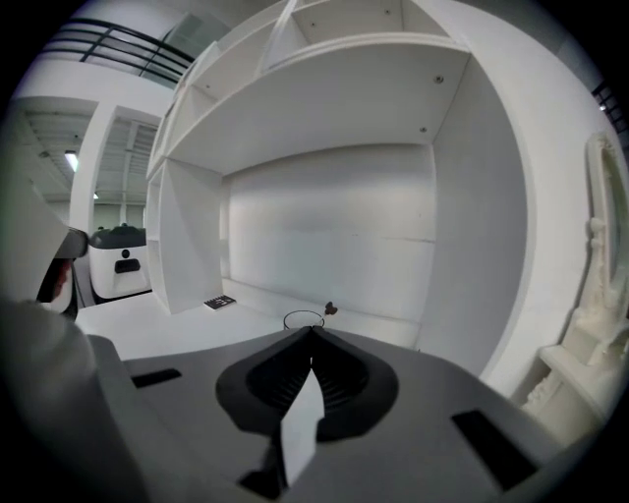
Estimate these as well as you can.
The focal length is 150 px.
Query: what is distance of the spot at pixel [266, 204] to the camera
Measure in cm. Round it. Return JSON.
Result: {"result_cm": 46}
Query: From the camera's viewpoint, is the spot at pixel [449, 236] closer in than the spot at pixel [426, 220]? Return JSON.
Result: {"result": true}
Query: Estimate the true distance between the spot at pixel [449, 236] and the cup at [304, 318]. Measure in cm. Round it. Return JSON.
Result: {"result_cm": 31}
